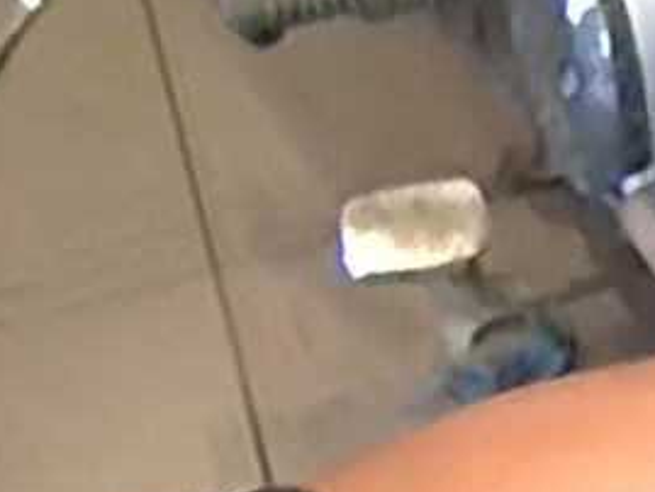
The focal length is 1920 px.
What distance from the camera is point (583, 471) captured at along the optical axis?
32.7 centimetres

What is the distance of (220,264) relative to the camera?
1.091 metres

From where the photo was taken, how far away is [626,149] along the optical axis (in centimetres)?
66.6

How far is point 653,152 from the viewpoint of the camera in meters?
0.673

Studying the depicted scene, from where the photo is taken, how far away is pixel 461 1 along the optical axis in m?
0.779

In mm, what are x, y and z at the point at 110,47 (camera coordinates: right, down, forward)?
(-131, -120, 1168)

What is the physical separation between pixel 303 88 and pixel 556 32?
38.3 centimetres

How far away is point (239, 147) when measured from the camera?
1.099 metres

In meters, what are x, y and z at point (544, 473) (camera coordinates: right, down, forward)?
(0.038, 0.039, 0.332)

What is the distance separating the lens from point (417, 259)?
0.705 m

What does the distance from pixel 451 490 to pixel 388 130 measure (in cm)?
73.7

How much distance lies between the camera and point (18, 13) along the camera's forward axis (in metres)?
1.173

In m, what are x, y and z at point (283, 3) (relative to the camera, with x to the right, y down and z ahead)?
(-0.017, -0.094, 0.747)

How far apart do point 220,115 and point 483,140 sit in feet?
0.508

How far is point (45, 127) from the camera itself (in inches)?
44.77
